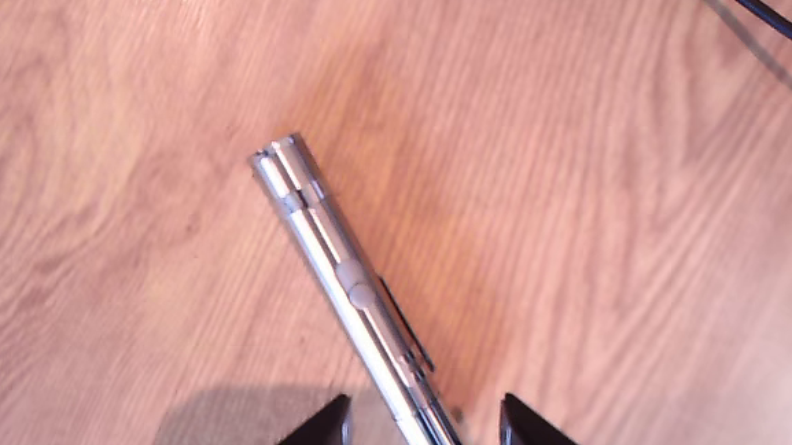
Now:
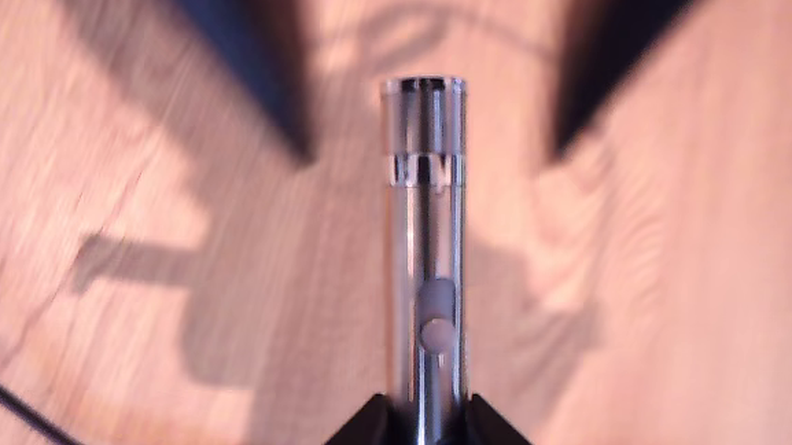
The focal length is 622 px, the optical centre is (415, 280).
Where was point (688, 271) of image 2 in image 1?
out of view
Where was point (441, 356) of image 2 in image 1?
moved
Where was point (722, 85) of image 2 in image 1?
out of view
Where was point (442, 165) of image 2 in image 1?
moved
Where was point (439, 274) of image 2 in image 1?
moved
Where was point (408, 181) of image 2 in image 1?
moved
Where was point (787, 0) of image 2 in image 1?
out of view
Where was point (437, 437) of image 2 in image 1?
moved
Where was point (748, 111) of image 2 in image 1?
out of view
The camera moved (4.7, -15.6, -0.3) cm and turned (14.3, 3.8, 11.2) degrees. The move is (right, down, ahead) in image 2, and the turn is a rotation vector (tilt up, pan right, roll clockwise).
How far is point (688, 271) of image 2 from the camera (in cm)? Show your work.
Same point in image 1: out of view, so can't triangulate
Estimated depth ≈ 28.4 cm
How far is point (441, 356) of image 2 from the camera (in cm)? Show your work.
Same point in image 1: it moved, so can't triangulate
Estimated depth ≈ 11.8 cm
